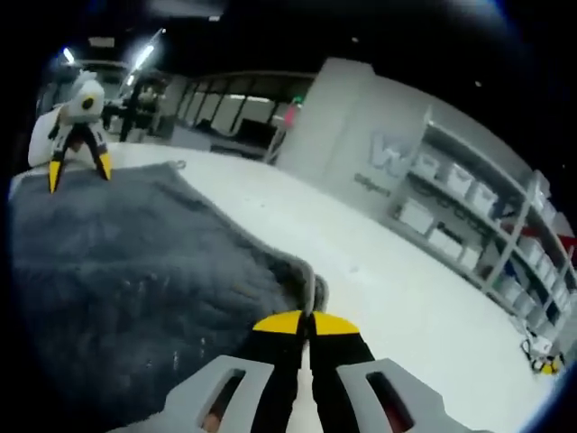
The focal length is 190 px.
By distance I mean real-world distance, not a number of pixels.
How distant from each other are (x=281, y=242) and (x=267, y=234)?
0.075 feet

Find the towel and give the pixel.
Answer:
(135,271)

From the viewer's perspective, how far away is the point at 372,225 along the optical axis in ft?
2.224

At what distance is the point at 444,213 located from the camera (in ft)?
6.329

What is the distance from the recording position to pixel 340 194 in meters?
2.513

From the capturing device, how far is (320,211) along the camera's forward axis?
0.524 meters

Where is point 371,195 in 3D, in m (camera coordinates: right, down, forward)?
(0.918, -0.371, 2.350)

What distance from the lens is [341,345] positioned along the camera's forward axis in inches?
2.84

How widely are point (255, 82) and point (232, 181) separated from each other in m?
4.263

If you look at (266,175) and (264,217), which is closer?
(264,217)

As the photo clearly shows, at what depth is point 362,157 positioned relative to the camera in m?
2.314

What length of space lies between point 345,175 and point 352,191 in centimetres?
23.2

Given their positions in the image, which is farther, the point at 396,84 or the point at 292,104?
the point at 292,104

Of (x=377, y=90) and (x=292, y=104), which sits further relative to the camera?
(x=292, y=104)

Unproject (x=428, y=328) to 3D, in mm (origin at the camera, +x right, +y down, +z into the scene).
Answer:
(179, 147, 194)

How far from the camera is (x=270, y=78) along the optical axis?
10.362ft

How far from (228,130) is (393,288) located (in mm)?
4499

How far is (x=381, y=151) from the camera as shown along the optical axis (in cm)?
220.6
